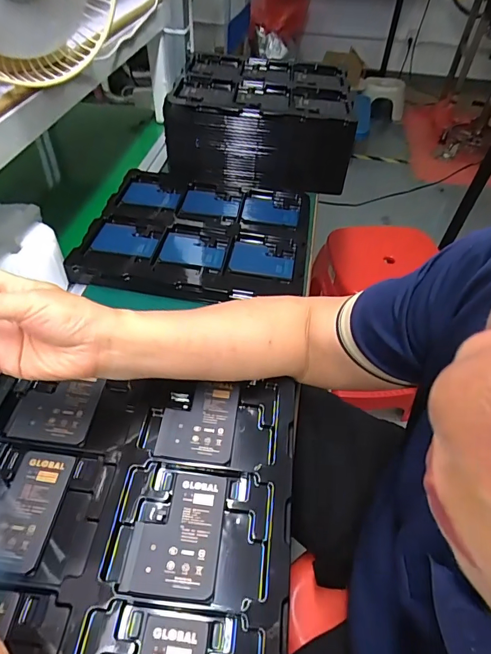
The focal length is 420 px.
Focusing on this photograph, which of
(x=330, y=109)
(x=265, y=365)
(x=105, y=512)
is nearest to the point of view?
(x=105, y=512)

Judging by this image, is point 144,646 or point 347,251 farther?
point 347,251

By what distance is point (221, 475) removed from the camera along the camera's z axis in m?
0.36

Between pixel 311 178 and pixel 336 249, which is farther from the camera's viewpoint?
pixel 336 249

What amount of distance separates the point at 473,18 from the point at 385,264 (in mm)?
1570

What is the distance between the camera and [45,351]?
12.85 inches

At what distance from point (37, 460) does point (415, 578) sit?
0.30 metres

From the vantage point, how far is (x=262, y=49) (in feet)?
7.99

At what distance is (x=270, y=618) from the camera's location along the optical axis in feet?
0.95

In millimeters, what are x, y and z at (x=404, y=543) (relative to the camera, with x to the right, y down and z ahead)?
(112, 153, 297)

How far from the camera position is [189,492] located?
34.7 centimetres

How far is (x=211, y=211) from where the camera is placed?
0.68 meters

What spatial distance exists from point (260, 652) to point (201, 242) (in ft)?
1.62

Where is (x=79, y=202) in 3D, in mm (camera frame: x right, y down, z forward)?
(-458, -344, 1167)

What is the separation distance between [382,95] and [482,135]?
0.57m

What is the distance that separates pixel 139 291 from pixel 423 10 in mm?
2326

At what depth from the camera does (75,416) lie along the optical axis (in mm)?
383

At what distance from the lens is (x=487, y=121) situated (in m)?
2.04

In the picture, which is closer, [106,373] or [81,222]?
[106,373]

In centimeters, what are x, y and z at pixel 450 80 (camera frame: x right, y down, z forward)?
(115.1, -138.2, 236.4)

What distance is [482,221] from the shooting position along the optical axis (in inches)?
72.26

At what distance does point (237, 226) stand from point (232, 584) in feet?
1.61

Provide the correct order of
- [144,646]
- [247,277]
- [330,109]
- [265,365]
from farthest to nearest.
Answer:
[330,109], [247,277], [265,365], [144,646]
